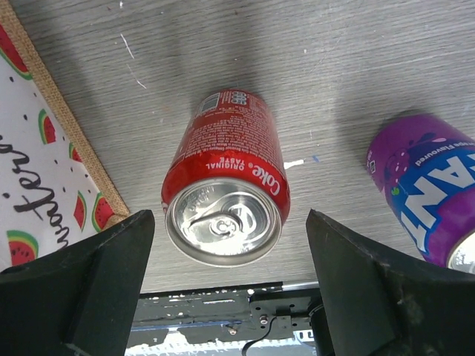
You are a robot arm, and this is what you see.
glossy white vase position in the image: not in frame
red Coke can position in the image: (226, 193)
